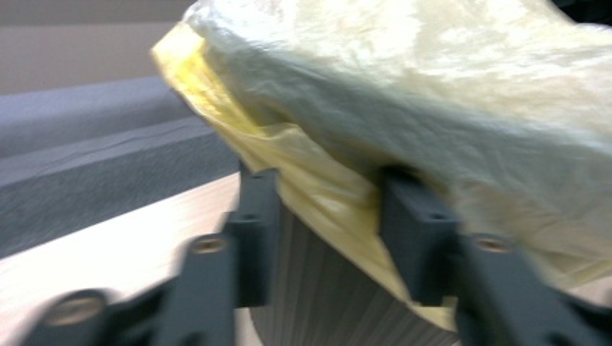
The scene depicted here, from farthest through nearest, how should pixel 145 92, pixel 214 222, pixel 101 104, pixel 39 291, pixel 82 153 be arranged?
pixel 145 92
pixel 101 104
pixel 82 153
pixel 214 222
pixel 39 291

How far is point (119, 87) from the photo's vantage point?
1.976 metres

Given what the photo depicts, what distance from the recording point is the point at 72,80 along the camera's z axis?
124.3cm

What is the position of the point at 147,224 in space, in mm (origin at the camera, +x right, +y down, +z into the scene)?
(-189, 61, 374)

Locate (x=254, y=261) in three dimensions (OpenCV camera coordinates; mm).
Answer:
(-12, 21, 75)

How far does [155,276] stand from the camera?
1.062ft

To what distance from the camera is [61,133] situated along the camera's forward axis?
4.996 ft

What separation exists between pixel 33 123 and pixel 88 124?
244 millimetres

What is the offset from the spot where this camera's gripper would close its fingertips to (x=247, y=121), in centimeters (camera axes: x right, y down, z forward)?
(-3.1, -2.6, 0.1)

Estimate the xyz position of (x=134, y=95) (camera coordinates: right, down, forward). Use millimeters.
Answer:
(-1049, -479, 1916)

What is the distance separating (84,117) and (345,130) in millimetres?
1981

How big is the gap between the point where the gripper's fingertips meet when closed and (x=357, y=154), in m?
0.022

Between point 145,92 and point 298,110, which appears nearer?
point 298,110

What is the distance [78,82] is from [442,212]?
1570 mm

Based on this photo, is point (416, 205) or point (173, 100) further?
point (173, 100)

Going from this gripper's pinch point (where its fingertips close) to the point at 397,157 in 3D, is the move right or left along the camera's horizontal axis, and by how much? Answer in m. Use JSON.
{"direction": "right", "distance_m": 0.018}

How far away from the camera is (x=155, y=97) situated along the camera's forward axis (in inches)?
76.05

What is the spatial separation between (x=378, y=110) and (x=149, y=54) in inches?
61.23

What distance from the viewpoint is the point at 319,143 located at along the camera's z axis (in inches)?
3.97

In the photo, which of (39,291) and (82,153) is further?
(82,153)

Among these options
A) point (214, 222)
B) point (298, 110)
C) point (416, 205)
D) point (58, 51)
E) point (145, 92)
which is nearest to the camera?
point (416, 205)

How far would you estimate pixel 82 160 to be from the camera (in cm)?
138.4

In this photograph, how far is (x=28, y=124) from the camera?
153.3 centimetres

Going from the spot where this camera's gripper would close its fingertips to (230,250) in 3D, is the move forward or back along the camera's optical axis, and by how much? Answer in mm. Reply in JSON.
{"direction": "back", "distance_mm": 47}

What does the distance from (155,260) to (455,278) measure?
1.120 feet

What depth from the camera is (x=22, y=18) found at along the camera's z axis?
1057 mm

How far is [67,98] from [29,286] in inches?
75.37
